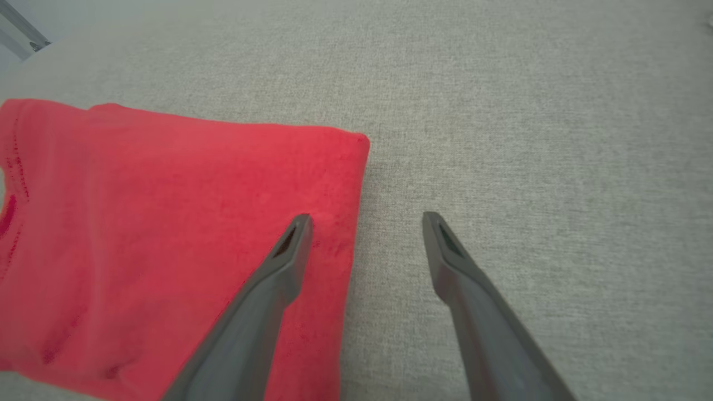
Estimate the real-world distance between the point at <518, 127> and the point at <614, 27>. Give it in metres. Approximately 0.131 m.
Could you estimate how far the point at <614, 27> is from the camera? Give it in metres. The point at <614, 27> sits about 0.188 m away.
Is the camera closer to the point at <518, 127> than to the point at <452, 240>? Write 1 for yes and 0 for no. 0
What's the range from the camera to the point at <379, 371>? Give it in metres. Roughly 0.116 m from the viewpoint.
